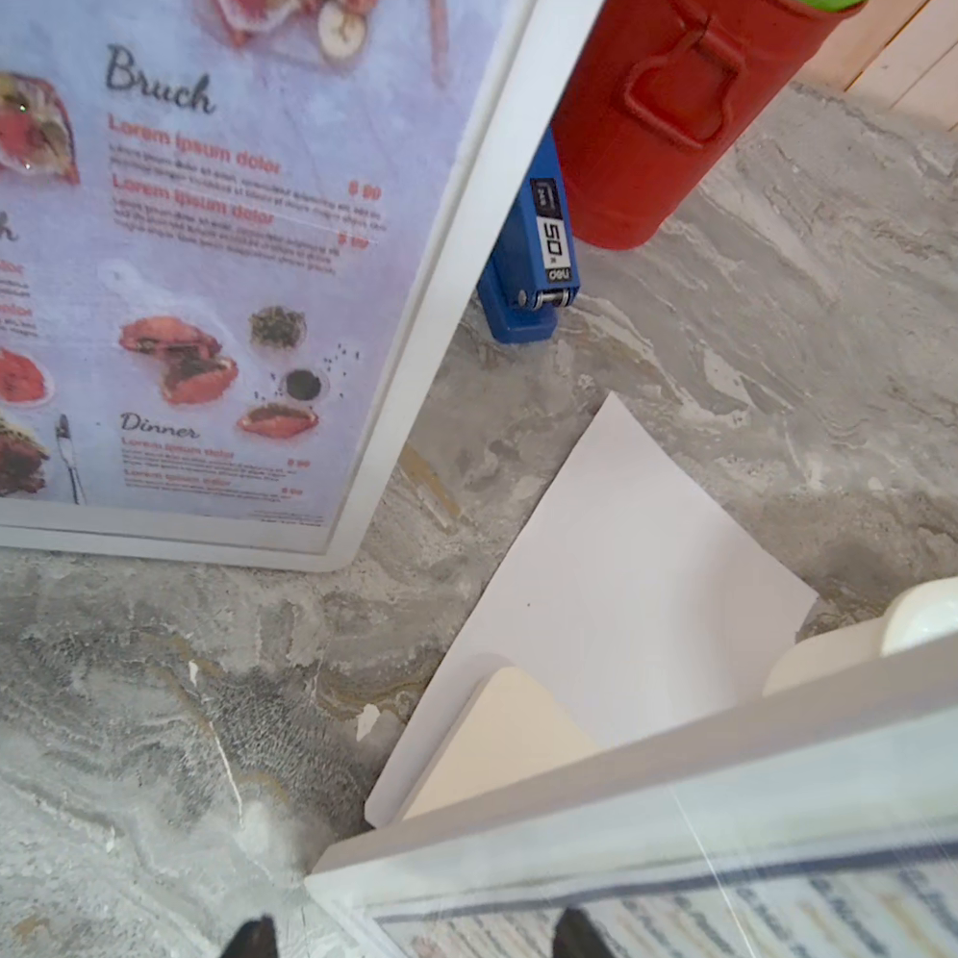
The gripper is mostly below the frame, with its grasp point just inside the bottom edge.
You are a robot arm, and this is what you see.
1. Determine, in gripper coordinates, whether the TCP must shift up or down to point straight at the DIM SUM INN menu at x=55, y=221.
up
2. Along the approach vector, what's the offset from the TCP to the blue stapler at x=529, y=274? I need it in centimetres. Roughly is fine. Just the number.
22
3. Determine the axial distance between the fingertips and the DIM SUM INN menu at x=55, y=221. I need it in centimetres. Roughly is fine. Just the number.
7
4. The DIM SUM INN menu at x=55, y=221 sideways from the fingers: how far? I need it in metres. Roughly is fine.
left 0.07
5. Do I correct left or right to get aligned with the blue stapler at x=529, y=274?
right
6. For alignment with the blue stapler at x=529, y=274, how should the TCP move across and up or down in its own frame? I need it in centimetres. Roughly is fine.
right 5, up 7
